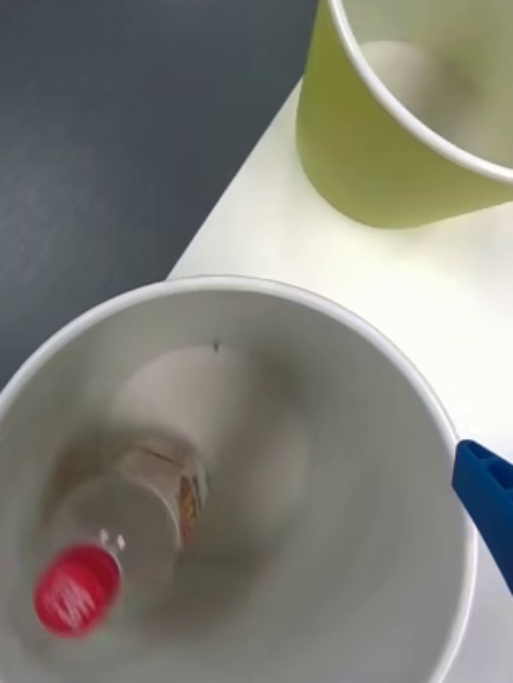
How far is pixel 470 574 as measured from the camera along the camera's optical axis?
26.5cm

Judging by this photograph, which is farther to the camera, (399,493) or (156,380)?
(156,380)

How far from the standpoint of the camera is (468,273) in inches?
20.20

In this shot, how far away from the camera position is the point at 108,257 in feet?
3.923

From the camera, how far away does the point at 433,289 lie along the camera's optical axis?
1.670 feet

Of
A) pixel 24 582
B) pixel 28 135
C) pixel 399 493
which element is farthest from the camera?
pixel 28 135

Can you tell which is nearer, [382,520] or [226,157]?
[382,520]

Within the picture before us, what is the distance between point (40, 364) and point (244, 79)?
1.133 metres

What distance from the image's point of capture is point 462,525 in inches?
10.53

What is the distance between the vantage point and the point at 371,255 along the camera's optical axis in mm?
504

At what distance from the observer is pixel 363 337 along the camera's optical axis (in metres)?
0.267

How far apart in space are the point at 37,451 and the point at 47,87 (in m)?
1.077

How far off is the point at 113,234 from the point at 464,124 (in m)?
0.822

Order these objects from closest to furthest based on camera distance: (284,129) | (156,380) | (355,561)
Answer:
1. (355,561)
2. (156,380)
3. (284,129)

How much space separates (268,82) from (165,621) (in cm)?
111.0

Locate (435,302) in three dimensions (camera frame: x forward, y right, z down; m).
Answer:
(0.509, 0.142, -0.032)

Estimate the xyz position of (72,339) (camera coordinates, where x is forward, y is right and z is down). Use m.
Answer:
(0.243, -0.072, -0.001)

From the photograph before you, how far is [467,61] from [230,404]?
32.3 cm

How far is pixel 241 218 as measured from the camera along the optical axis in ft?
1.619

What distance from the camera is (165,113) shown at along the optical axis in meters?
1.212

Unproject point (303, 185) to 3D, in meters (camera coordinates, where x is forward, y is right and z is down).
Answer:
(0.500, 0.038, -0.126)

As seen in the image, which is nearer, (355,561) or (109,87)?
(355,561)

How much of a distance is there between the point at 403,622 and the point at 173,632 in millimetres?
140
